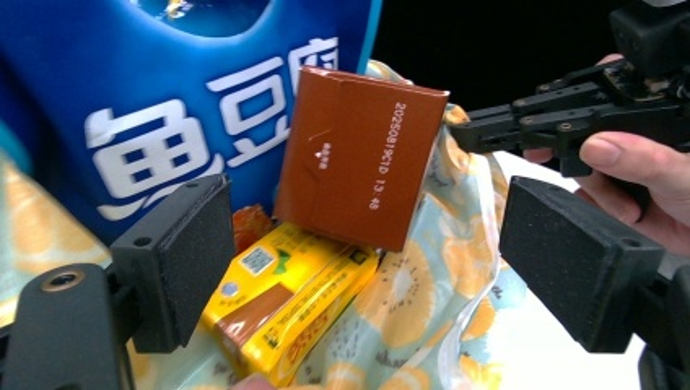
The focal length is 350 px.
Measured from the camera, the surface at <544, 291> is 0.082 m away.
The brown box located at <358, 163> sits 0.124 m from the camera.
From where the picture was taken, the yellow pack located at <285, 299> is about 0.122 m away.
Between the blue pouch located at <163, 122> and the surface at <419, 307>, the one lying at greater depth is the surface at <419, 307>.
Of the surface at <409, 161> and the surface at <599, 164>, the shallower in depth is the surface at <409, 161>.
